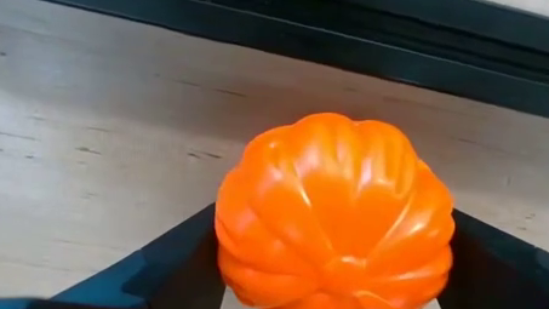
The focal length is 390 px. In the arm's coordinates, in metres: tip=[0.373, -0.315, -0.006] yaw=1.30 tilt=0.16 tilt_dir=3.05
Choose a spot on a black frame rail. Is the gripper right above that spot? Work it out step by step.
Black frame rail: pixel (301, 7)
Where the gripper would land: (328, 217)
Offset right in the image ≈ -0.008 m
Offset up in the image ≈ 0.054 m
Image right, in the arm's axes = (cos(yaw), sin(yaw)) = (cos(1.30), sin(1.30)) = (0.267, 0.964)
Image up, in the arm's axes = (-sin(yaw), cos(yaw)) = (-0.964, 0.267)
Move = offset right · image right + offset up · image up = -0.008 · (0.267, 0.964) + 0.054 · (-0.964, 0.267) = (-0.054, 0.007) m
New position = tip + move = (0.373, -0.315) + (-0.054, 0.007) = (0.319, -0.308) m
Length of the move = √((-0.054)² + 0.007²) = 0.054 m
Lined up (within 0.02 m)? 0.054 ≥ 0.02, so no
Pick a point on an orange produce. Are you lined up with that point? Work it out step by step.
Orange produce: pixel (336, 202)
Where the gripper would land: (328, 217)
Offset right in the image ≈ -0.001 m
Offset up in the image ≈ 0.015 m
Image right, in the arm's axes = (cos(yaw), sin(yaw)) = (cos(1.30), sin(1.30)) = (0.267, 0.964)
Image up, in the arm's axes = (-sin(yaw), cos(yaw)) = (-0.964, 0.267)
Move = offset right · image right + offset up · image up = -0.001 · (0.267, 0.964) + 0.015 · (-0.964, 0.267) = (-0.015, 0.003) m
New position = tip + move = (0.373, -0.315) + (-0.015, 0.003) = (0.358, -0.312) m
Length of the move = √((-0.015)² + 0.003²) = 0.015 m
Lined up (within 0.02 m)? 0.015 < 0.02, so yes
